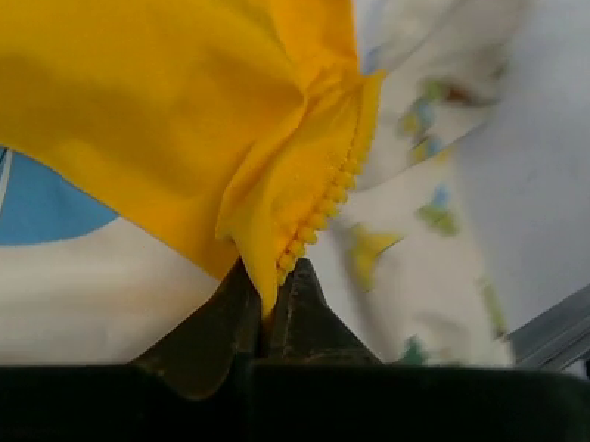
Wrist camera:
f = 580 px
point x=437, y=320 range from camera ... 0.352 m.
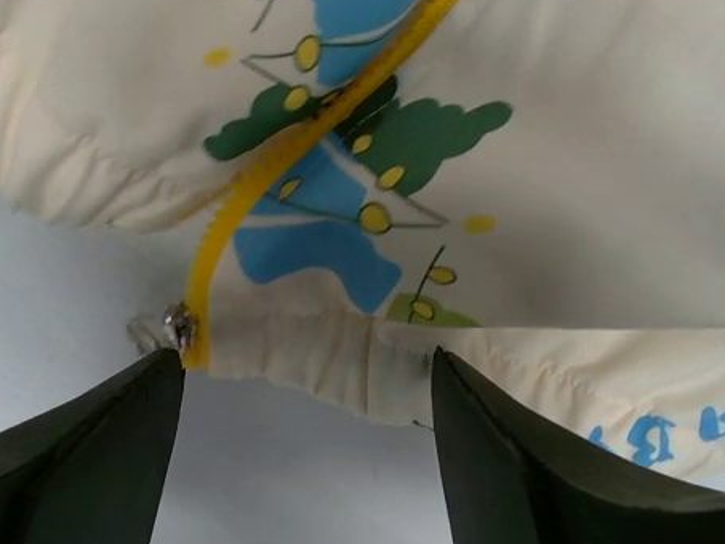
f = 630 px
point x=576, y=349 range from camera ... 0.145 m.
